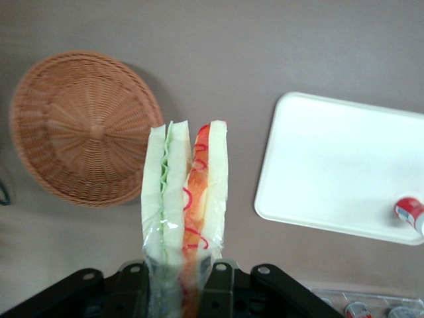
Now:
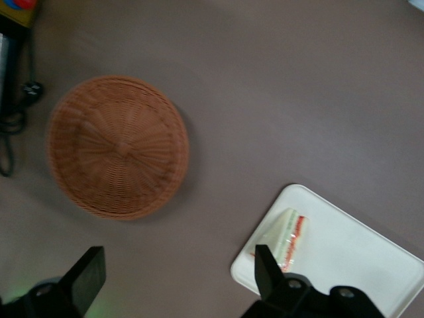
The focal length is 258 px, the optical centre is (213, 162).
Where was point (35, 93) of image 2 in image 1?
out of view
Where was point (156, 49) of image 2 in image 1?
[81, 11]
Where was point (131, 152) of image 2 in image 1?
[106, 132]
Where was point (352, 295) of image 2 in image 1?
on the gripper
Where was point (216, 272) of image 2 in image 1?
[242, 217]
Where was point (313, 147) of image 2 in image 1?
[291, 45]
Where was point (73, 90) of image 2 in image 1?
[17, 91]
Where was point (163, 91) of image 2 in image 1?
[109, 54]
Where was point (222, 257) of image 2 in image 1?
[242, 200]
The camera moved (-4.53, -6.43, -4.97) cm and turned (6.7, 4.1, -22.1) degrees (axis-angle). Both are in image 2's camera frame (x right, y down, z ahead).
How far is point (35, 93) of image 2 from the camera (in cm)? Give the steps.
Match in image 1: out of view, so can't triangulate
Estimated depth ≈ 54.9 cm
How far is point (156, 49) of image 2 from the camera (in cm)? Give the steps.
Match in image 1: (81, 11)
Lens distortion: small
Corrected for the turn = (81, 11) rotated by (-6.7, -4.1, 22.1) degrees = (127, 5)
Disparity in y = 5 − 49 = -44 px
Pixels from centre = 5 − 162 = -157 px
Depth = (focal length × move down − pixels from centre × move ahead) / disparity = (258 × (-6.43) − (-157) × (-4.97)) / (-44) = (-1658.94 − 780.29) / (-44) = -2439.23 / (-44) = 55.4 cm
